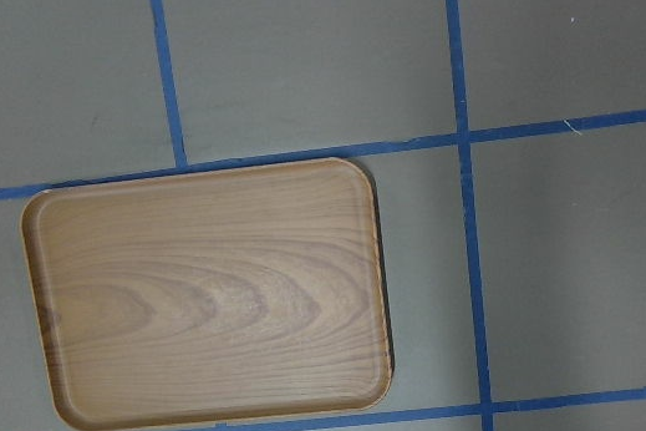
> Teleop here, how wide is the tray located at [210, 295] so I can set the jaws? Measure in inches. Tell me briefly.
I'd say 8.8 in.
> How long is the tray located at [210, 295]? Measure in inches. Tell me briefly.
12.4 in.
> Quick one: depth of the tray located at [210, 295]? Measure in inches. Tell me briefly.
It's 20.3 in away.
